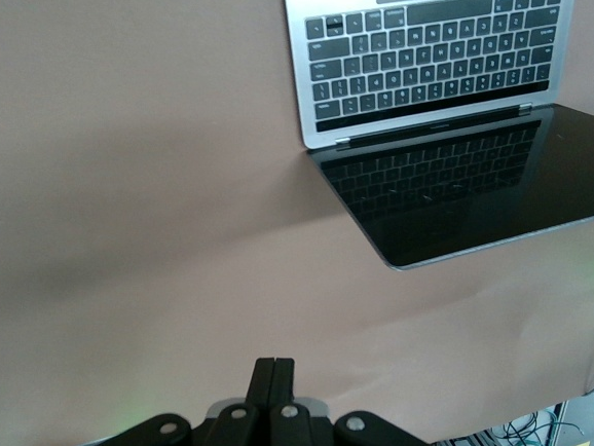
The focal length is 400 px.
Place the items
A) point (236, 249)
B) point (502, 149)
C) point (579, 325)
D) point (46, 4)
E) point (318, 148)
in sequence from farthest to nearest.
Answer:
point (579, 325), point (236, 249), point (318, 148), point (502, 149), point (46, 4)

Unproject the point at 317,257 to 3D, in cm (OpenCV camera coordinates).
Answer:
(2.4, 4.1, 47.7)

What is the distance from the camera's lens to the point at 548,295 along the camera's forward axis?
0.606 meters

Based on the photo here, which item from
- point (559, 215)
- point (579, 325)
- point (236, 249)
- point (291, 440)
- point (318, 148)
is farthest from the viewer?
point (579, 325)

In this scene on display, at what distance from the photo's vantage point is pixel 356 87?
39.7 cm

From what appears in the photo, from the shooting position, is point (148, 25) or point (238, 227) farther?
point (238, 227)

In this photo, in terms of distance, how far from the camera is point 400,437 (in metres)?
0.102

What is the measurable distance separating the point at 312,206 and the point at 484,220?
0.678ft

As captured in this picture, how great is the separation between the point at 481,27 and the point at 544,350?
54.4 centimetres

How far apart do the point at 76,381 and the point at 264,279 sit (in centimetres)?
25.6

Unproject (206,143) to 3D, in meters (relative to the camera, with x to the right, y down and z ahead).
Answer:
(-0.089, -0.078, 0.390)

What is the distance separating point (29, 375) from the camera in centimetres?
45.1

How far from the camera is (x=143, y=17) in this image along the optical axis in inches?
13.21

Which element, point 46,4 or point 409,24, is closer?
point 46,4

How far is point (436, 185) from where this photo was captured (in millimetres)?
324

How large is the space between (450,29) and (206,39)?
9.39 inches

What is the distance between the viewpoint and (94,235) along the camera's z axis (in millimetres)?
402

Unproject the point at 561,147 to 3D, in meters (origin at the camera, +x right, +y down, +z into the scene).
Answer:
(0.241, -0.069, 0.359)

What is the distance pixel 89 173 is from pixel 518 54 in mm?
454

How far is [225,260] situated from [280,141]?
0.480ft

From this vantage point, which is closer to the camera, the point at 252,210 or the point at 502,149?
the point at 502,149

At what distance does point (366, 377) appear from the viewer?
0.586 metres

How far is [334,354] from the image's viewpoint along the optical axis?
55.0 cm
